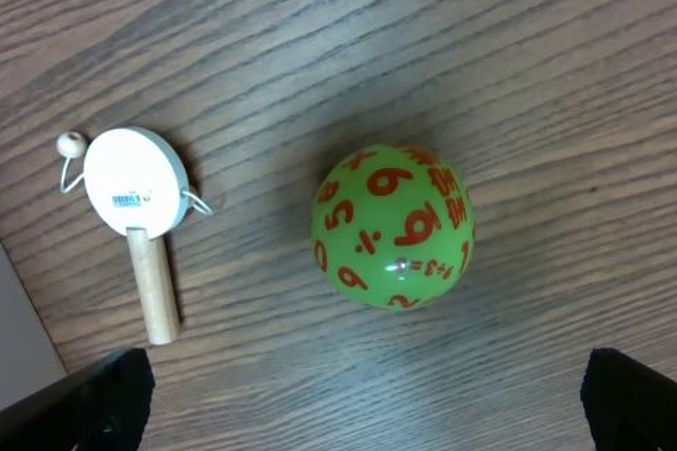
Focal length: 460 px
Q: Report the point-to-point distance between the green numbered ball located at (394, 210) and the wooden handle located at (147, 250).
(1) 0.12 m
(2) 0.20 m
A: 1
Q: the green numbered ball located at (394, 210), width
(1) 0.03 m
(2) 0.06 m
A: 2
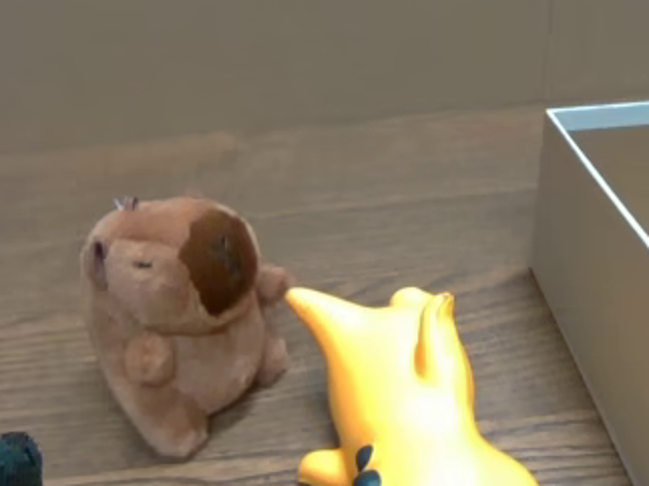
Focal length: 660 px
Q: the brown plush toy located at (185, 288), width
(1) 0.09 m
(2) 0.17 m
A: 1
